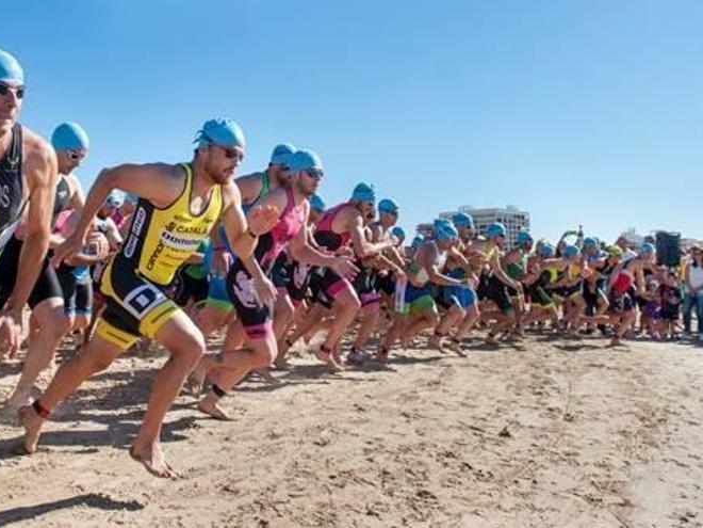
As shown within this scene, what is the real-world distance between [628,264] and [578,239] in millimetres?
1788

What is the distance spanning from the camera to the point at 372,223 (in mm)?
10663

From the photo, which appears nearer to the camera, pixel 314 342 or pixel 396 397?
pixel 396 397

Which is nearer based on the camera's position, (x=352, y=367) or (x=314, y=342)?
(x=352, y=367)

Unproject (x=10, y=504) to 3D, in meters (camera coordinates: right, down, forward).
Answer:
(-1.72, 1.21, 3.36)

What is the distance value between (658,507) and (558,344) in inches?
350

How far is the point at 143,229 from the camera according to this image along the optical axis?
13.0 feet

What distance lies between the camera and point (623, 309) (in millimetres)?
13381

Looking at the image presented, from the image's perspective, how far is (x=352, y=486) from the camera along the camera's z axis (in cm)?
375

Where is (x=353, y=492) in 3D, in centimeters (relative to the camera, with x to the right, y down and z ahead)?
(1, 126, 367)

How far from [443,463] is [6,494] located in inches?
98.9

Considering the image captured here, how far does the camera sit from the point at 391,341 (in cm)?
966

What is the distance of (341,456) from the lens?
4.32 m

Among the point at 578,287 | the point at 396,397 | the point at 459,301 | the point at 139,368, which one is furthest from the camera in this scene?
the point at 578,287

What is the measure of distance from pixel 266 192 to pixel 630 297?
985 cm

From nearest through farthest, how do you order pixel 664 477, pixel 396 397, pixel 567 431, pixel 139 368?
pixel 664 477 → pixel 567 431 → pixel 396 397 → pixel 139 368

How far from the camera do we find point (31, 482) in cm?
367

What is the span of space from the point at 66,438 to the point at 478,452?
283 cm

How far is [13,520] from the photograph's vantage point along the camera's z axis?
3.18m

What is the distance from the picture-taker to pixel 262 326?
513 centimetres

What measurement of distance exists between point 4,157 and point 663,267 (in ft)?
49.9

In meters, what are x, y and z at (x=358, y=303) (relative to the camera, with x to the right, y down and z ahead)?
(0.08, 0.46, 7.83)

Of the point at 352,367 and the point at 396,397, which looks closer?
the point at 396,397
